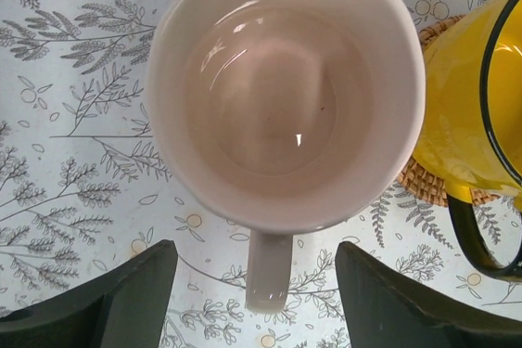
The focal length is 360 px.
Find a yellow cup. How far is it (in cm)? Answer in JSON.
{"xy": [489, 137], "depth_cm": 11.8}
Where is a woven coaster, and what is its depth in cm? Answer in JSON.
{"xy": [423, 184], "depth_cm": 20.7}
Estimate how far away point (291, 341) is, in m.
0.23
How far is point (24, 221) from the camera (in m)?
0.21
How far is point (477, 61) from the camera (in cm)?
11.8
